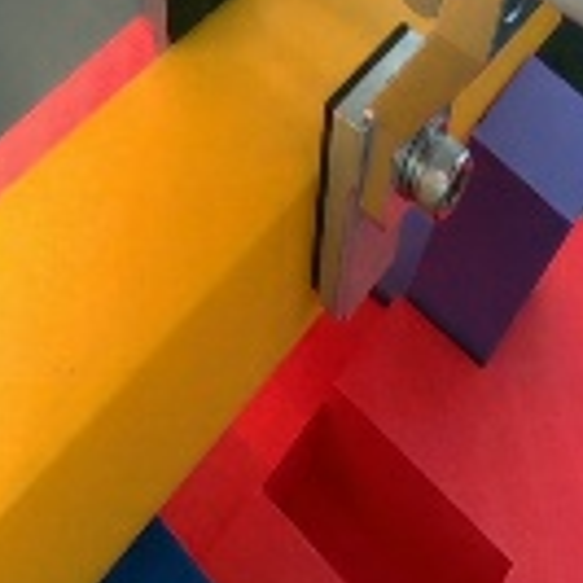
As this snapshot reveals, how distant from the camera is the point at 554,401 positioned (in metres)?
0.21

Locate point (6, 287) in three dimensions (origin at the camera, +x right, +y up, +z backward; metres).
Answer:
(-0.044, 0.001, -0.102)

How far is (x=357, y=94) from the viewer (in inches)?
4.39

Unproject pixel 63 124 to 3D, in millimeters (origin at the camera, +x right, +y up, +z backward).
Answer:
(-83, 45, -245)

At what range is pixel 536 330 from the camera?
0.724 ft

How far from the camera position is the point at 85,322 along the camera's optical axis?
10.1 cm

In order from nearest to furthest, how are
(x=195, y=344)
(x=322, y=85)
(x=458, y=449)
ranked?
(x=195, y=344)
(x=322, y=85)
(x=458, y=449)

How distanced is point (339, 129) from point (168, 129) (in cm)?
3.1

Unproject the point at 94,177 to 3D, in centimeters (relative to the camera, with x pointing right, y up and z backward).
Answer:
(-3.3, 1.4, -11.4)

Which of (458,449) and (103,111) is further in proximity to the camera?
(458,449)

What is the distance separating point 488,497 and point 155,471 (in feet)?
0.37

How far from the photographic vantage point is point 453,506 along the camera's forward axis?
0.635 feet

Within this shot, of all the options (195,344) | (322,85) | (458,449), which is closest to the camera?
(195,344)

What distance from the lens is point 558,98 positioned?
7.41 inches

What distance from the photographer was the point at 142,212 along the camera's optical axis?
4.38 inches

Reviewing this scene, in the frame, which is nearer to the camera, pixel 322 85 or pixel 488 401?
pixel 322 85

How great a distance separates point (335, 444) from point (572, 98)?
102mm

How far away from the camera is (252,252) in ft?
0.37

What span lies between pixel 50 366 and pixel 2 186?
153mm

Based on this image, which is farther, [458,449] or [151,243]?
[458,449]

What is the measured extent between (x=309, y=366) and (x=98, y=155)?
117 millimetres

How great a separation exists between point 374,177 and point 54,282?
2.09 inches

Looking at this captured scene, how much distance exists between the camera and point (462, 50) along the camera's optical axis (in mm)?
107
